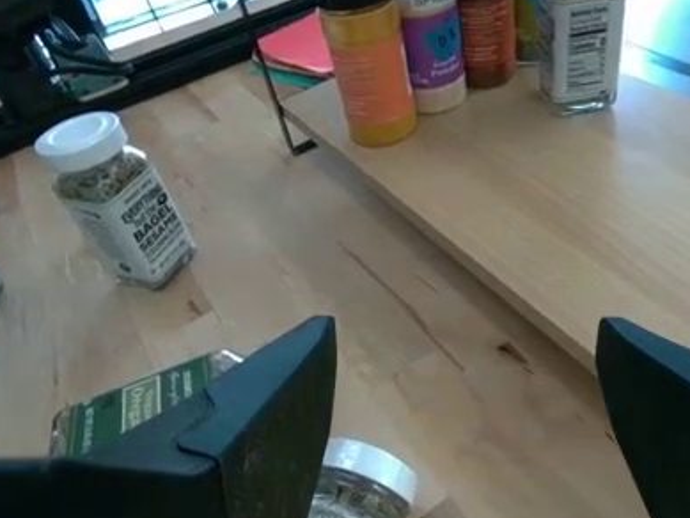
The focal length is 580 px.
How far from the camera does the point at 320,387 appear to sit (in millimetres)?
94

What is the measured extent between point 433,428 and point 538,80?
258mm

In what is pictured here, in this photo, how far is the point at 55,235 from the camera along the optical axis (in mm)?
467

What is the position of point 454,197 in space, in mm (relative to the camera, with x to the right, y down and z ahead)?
(63, -35, 323)

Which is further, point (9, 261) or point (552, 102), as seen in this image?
point (9, 261)

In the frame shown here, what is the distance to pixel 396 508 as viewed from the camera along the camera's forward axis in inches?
8.78

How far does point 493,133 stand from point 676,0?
2557mm

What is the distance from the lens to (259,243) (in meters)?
0.403

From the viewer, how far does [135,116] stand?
595 millimetres

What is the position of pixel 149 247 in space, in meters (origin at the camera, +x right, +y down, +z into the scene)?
(-0.118, -0.007, 0.370)

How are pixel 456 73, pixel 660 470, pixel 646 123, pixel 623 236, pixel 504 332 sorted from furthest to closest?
pixel 456 73 → pixel 646 123 → pixel 504 332 → pixel 623 236 → pixel 660 470

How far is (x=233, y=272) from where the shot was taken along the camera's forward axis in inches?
15.25

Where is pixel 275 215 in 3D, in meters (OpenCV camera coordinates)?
(-0.048, -0.032, 0.423)

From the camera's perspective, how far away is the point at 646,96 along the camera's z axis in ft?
1.154

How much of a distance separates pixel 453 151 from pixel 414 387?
15.0 cm

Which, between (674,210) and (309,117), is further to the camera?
(309,117)

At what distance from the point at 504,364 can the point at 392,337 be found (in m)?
0.063

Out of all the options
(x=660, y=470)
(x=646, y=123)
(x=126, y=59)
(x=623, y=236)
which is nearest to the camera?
(x=660, y=470)

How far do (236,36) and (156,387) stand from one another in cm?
49.8

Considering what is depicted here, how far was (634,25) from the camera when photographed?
2191mm

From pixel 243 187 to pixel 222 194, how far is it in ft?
0.056

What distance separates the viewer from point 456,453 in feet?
0.854
